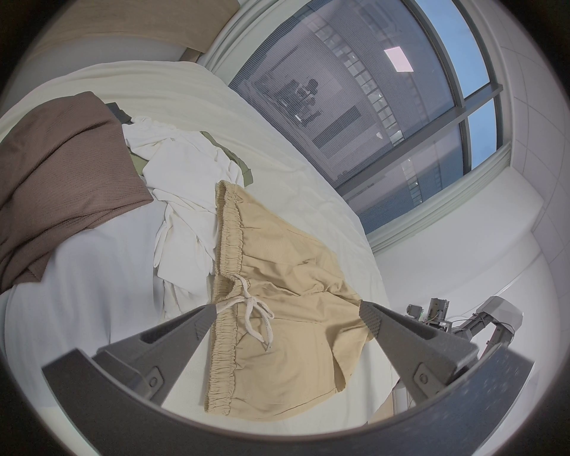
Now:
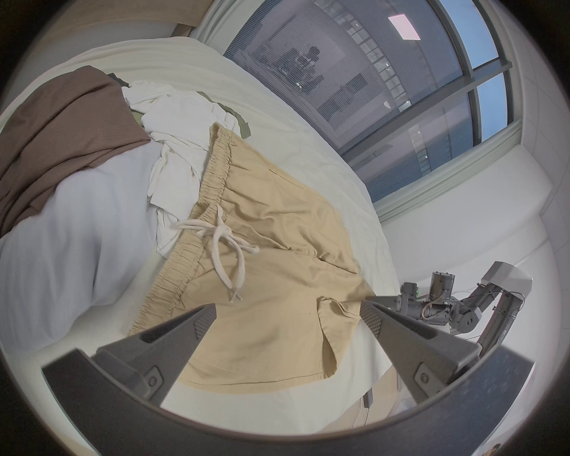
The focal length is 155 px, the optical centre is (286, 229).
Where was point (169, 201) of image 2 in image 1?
[176, 274]
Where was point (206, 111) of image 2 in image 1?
[210, 162]
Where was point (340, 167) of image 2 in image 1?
[335, 203]
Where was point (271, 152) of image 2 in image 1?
[272, 198]
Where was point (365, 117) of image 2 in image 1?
[359, 152]
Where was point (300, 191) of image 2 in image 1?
[300, 239]
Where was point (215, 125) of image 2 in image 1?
[222, 183]
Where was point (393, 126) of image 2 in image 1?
[386, 160]
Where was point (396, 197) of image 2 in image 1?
[389, 227]
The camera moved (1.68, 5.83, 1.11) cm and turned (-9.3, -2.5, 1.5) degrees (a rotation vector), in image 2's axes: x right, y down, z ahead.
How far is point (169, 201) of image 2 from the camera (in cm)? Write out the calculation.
In image 1: (176, 274)
Lens distortion: too large to triangulate
Estimated depth ≈ 14.3 cm
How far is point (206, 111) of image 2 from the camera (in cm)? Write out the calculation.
In image 1: (210, 162)
Lens distortion: too large to triangulate
Estimated depth ≈ 21.3 cm
